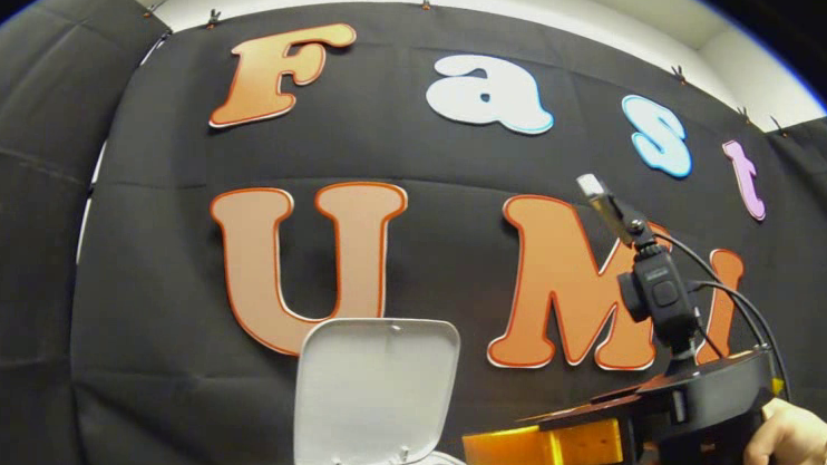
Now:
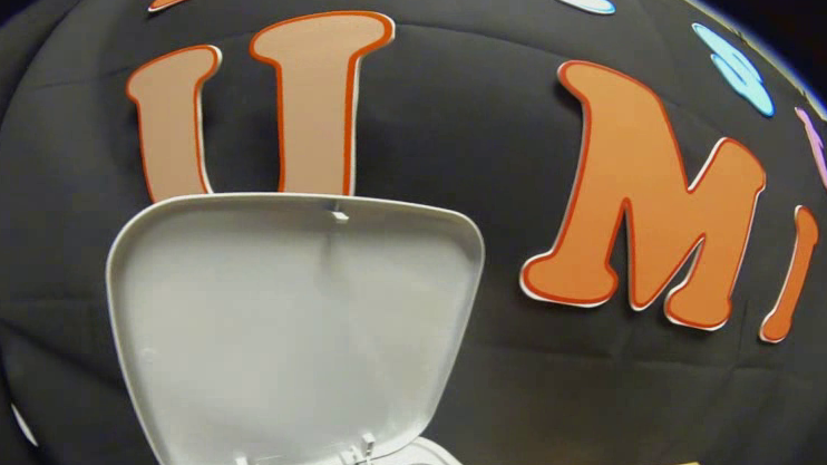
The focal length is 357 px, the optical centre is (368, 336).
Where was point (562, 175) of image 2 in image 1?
[506, 284]
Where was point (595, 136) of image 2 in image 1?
[527, 252]
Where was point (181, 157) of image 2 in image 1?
[262, 280]
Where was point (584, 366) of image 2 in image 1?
[545, 408]
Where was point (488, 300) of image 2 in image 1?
[469, 370]
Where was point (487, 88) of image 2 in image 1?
[457, 235]
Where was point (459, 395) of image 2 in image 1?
[458, 438]
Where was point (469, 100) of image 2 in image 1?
[447, 245]
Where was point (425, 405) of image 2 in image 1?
[437, 427]
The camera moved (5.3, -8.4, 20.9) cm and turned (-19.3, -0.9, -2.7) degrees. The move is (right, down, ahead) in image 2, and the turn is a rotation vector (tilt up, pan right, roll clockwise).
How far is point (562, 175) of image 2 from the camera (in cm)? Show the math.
Match in image 1: (506, 284)
Lens distortion: too large to triangulate
Depth by eye ≈ 28.9 cm
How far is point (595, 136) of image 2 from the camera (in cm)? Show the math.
Match in image 1: (527, 252)
Lens distortion: too large to triangulate
Depth by eye ≈ 25.6 cm
